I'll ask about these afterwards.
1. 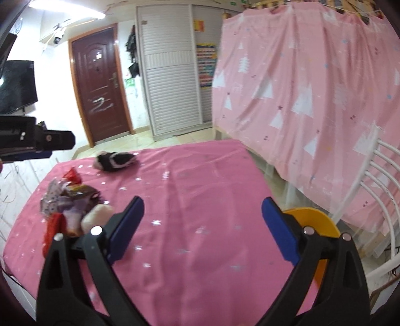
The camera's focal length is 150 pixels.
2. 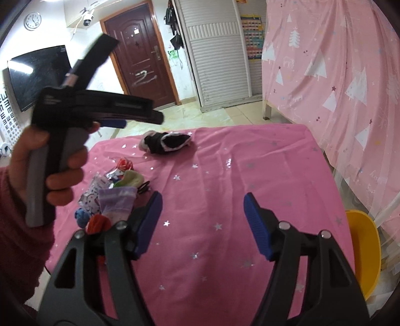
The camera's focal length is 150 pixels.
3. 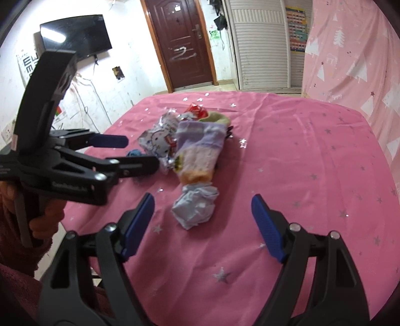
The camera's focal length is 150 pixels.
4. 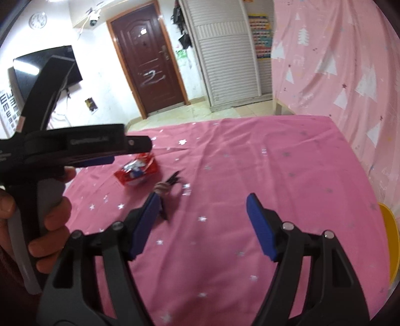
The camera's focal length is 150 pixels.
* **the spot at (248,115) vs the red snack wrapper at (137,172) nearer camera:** red snack wrapper at (137,172)
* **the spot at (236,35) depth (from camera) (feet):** 5
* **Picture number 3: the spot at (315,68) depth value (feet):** 3
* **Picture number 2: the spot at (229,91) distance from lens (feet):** 7
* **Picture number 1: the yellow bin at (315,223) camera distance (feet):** 1
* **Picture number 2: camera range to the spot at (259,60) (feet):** 6
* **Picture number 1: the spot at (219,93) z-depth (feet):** 5
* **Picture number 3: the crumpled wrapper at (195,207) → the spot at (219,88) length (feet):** 8
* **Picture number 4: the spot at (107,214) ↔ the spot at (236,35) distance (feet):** 7
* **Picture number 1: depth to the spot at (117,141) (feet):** 8
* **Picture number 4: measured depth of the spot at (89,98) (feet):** 5
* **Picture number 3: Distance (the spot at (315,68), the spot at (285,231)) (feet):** 5
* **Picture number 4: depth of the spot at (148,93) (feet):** 8
